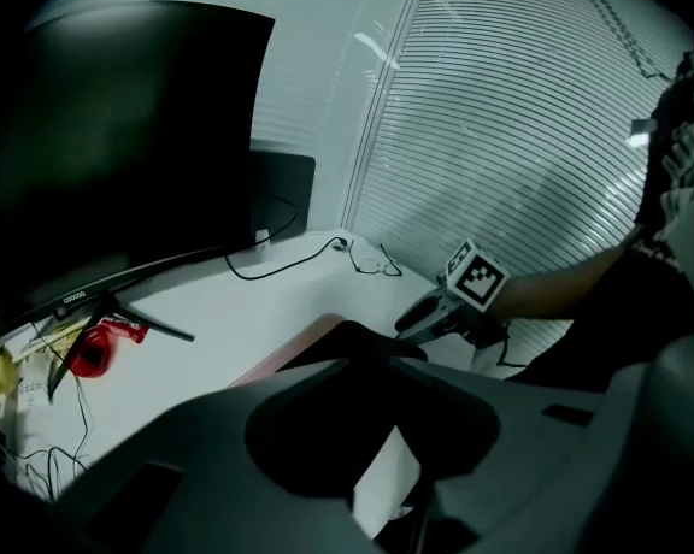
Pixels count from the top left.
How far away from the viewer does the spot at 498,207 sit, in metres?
roughly 0.384 m
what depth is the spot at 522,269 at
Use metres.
roughly 0.383 m
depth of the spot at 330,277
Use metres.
roughly 0.466 m
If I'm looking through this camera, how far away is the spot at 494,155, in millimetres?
roughly 342 mm
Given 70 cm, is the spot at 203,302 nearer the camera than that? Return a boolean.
true
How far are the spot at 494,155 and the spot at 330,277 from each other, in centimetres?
roughly 56.1 cm
